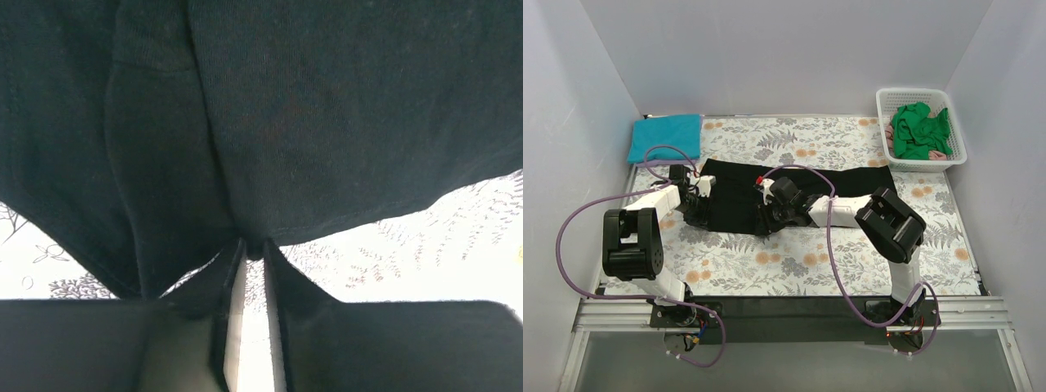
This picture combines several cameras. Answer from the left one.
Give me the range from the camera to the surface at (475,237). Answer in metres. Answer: roughly 0.199 metres
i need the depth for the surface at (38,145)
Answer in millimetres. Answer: roughly 102 millimetres
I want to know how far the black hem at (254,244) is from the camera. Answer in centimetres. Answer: roughly 14.6 centimetres
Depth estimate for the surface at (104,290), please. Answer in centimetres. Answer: roughly 14.4 centimetres
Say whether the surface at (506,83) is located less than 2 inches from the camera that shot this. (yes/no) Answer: no
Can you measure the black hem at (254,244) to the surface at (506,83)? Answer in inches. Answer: roughly 5.0 inches
